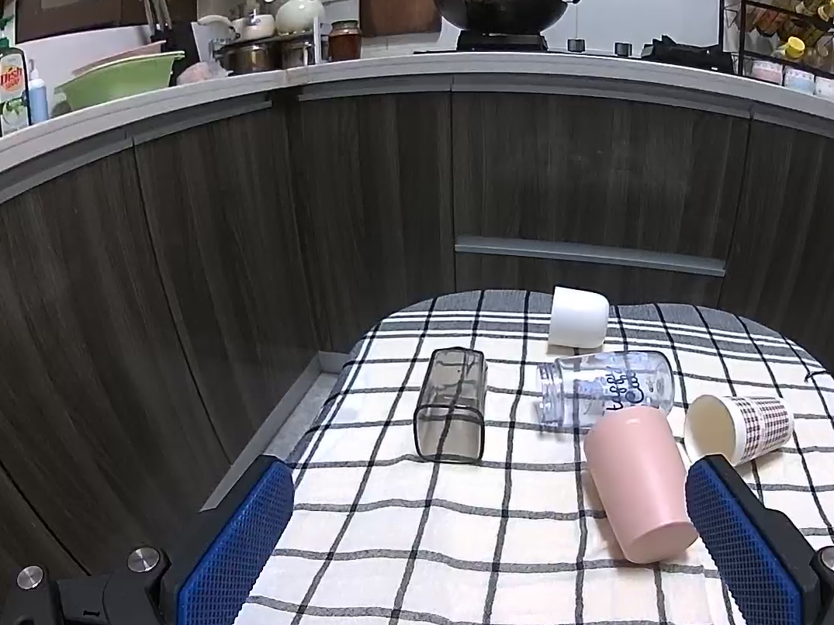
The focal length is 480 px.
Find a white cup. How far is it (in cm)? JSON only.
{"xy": [579, 313], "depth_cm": 52.7}
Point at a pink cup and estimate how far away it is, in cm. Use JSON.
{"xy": [635, 460], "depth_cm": 32.6}
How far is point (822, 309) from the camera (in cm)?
93.0
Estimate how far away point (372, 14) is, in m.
1.249
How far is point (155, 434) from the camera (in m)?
0.645
